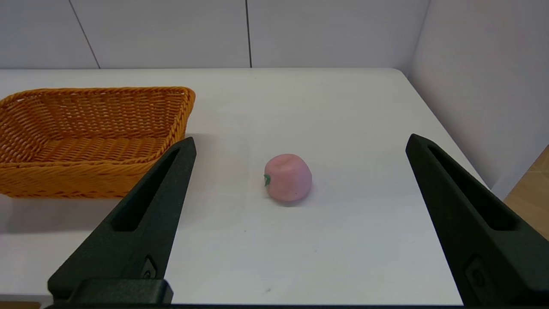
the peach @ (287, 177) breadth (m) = 0.06
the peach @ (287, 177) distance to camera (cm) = 33
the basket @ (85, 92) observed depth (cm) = 42
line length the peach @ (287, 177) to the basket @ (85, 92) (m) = 0.34
